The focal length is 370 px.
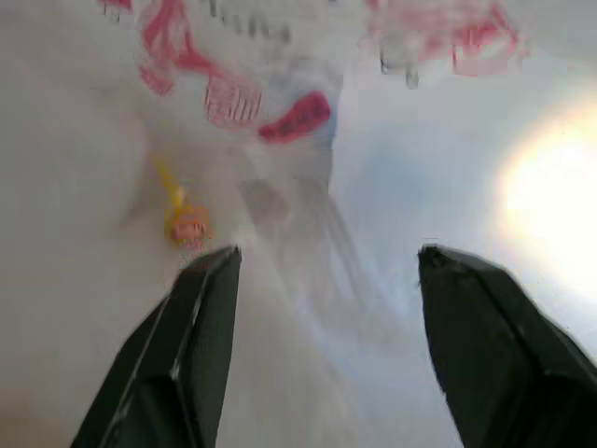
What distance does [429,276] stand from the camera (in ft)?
0.310

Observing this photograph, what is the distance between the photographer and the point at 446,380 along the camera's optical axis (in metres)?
0.082

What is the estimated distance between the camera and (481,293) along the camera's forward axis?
0.071 m

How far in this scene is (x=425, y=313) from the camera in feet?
0.324

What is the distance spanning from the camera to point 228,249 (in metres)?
0.097

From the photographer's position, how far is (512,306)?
2.61 inches

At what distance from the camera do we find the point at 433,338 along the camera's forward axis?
0.091 meters

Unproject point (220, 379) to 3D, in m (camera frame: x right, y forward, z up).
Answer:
(-0.016, 0.079, -0.033)

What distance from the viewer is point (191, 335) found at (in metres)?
0.064

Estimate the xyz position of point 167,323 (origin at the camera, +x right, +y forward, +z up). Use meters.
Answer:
(-0.023, 0.066, -0.018)

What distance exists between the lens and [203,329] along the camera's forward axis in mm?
69

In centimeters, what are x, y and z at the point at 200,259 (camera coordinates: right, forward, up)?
(-2.2, 8.6, -0.8)
